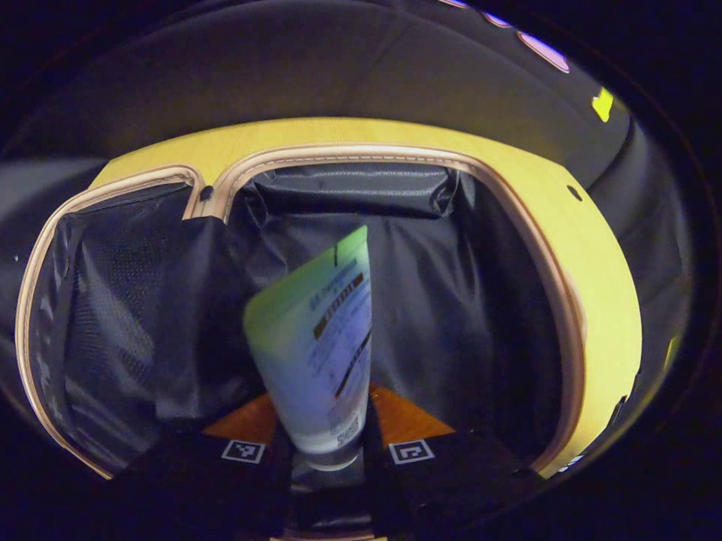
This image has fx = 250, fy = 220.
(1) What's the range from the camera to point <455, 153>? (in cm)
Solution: 16.9 centimeters.
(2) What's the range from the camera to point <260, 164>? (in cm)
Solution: 13.7 centimeters.
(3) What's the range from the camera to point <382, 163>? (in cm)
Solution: 16.3 centimeters.
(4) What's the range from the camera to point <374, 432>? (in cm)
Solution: 8.0 centimeters.
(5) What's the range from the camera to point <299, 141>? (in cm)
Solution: 25.8 centimeters.
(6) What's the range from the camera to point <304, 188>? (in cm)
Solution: 15.6 centimeters.
